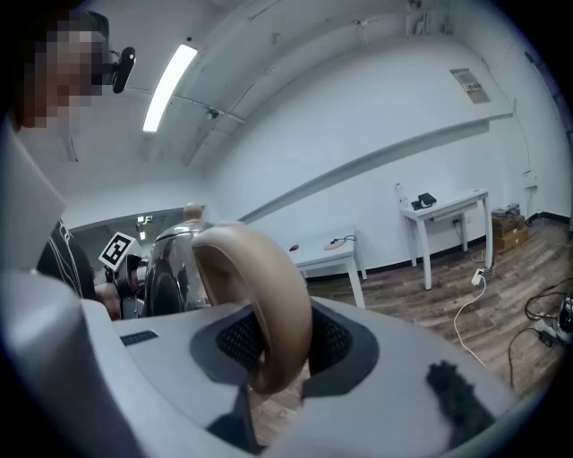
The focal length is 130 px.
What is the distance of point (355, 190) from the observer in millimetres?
1538

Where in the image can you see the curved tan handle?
(266, 305)

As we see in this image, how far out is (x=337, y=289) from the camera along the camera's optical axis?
1671mm

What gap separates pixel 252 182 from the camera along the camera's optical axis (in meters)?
2.12

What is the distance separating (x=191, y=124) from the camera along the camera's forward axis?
5.543ft

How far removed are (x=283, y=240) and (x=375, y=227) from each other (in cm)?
137.0

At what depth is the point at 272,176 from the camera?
191.8 cm

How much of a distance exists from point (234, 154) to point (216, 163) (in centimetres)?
60.3

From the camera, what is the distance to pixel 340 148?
139.3 cm

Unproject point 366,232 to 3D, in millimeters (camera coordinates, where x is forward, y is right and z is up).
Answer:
(1565, 1003, -46)

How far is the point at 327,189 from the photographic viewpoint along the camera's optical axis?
170.9 cm

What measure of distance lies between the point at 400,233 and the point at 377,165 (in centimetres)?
86.6

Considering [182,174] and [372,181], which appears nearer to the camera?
[372,181]

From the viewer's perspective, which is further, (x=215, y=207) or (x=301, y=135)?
(x=215, y=207)

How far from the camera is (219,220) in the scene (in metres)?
2.77

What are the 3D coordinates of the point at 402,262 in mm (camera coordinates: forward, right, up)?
(1386, 1464, -433)

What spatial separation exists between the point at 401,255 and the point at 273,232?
1.91 m
